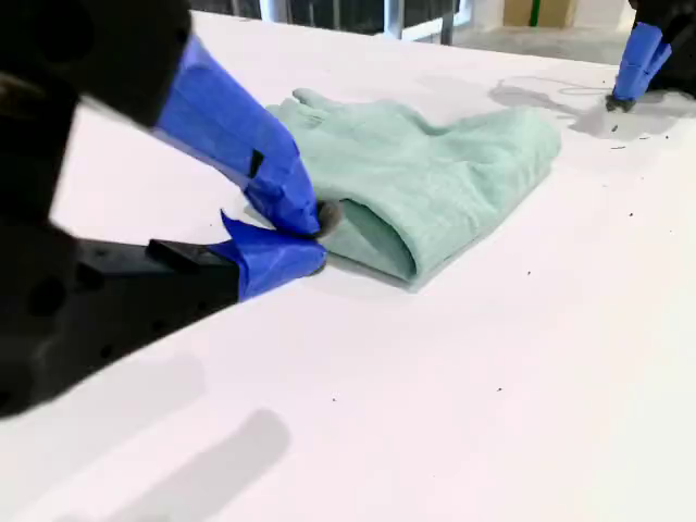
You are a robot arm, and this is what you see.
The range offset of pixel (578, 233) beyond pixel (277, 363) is 4.6 centimeters.
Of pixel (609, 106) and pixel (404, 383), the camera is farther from pixel (609, 106).
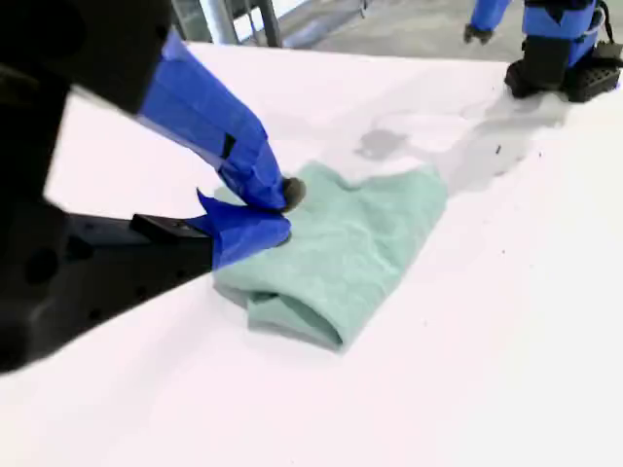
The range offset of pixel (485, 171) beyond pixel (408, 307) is 5.0 centimeters.
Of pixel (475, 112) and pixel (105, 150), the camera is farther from pixel (105, 150).
